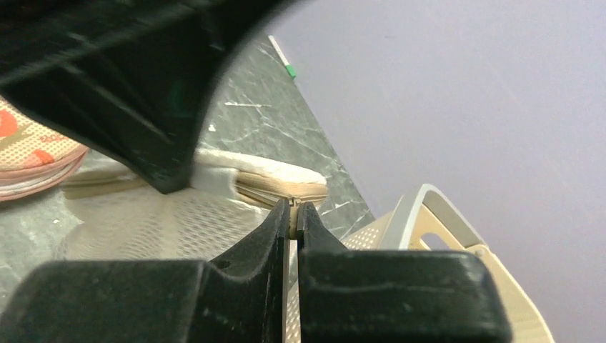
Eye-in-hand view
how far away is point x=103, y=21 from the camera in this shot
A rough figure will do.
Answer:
Roughly 8 centimeters from the viewpoint.
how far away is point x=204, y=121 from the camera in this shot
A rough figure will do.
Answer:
Roughly 12 centimeters from the viewpoint.
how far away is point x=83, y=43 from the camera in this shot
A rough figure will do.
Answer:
Roughly 8 centimeters from the viewpoint.
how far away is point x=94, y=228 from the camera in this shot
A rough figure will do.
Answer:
Roughly 17 centimeters from the viewpoint.
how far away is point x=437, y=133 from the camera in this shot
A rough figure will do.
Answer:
Roughly 54 centimeters from the viewpoint.
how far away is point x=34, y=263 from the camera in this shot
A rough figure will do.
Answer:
Roughly 25 centimeters from the viewpoint.
